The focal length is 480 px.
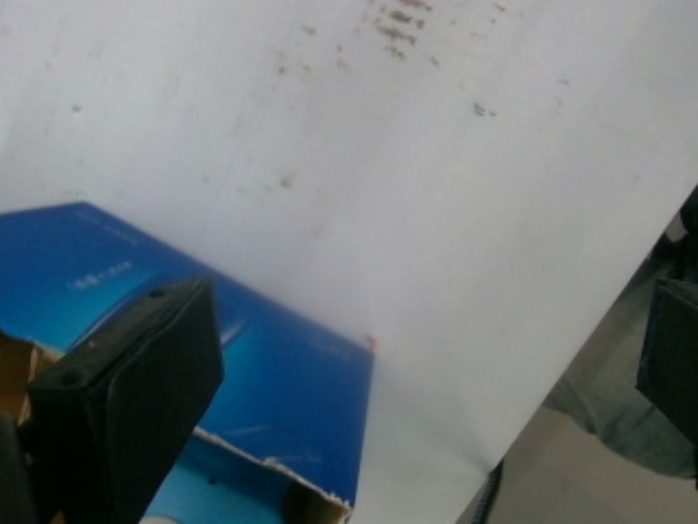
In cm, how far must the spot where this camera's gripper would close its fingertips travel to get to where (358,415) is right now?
18.6

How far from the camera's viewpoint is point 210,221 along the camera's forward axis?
1.172 ft

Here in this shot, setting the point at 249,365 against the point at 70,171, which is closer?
the point at 249,365

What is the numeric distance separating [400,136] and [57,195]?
0.840 ft

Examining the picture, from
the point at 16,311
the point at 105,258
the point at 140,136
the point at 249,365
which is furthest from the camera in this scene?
the point at 140,136

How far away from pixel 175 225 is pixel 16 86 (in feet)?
0.468

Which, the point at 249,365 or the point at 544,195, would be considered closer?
the point at 249,365

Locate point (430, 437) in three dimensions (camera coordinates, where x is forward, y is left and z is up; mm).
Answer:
(385, -68, -144)

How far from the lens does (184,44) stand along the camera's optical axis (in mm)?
328

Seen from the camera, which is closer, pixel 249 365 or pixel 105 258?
pixel 249 365

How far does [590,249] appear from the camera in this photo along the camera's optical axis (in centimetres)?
33.6

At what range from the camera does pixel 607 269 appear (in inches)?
13.31

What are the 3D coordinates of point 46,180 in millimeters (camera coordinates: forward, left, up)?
(362, 221, 60)

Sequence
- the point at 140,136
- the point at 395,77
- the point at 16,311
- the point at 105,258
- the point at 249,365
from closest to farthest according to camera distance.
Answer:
the point at 16,311 → the point at 249,365 → the point at 105,258 → the point at 395,77 → the point at 140,136

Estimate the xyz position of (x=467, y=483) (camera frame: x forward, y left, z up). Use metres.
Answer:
(0.393, -0.101, -0.187)

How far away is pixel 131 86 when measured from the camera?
13.34 inches

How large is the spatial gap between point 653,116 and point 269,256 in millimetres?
289

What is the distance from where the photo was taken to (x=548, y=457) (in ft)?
3.658

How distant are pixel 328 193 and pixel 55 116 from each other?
0.658ft

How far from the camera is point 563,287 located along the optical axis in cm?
34.4

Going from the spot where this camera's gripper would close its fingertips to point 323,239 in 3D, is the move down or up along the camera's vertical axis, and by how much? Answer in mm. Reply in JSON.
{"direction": "up", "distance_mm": 24}

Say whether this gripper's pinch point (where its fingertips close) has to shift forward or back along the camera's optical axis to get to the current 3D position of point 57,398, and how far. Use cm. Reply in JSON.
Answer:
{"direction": "back", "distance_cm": 5.1}

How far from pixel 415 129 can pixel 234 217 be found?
0.145m

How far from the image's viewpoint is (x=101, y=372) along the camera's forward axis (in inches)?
2.60

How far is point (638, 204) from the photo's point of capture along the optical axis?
32.5 cm

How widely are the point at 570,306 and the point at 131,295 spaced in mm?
299

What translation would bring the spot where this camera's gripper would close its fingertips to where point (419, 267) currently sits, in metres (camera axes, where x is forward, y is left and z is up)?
(0.238, -0.036, 0.004)
